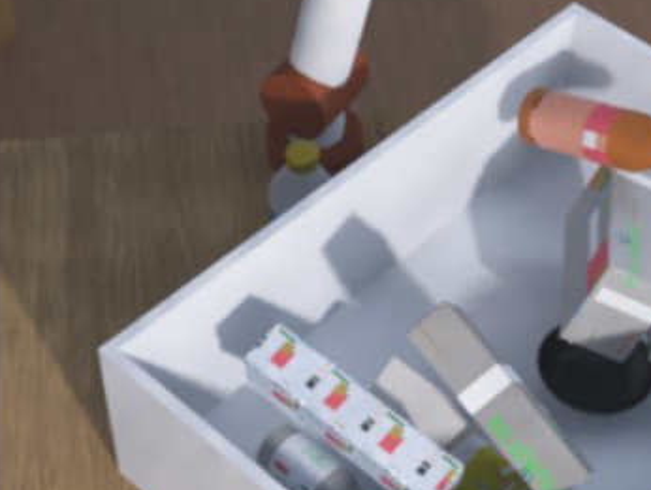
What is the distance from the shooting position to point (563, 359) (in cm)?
131.1

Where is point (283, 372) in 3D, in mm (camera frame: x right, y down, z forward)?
(-33, 101, 1139)

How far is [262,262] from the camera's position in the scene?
3.944 ft

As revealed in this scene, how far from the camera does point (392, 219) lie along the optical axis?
52.65 inches

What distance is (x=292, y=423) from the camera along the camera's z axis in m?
1.27

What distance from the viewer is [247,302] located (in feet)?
4.00

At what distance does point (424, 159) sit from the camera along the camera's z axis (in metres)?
1.32

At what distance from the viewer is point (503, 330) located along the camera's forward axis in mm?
1340

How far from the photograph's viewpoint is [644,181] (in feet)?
4.25

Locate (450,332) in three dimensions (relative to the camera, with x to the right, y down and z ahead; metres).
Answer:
(0.096, 0.067, 1.100)

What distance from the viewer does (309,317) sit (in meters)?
1.32
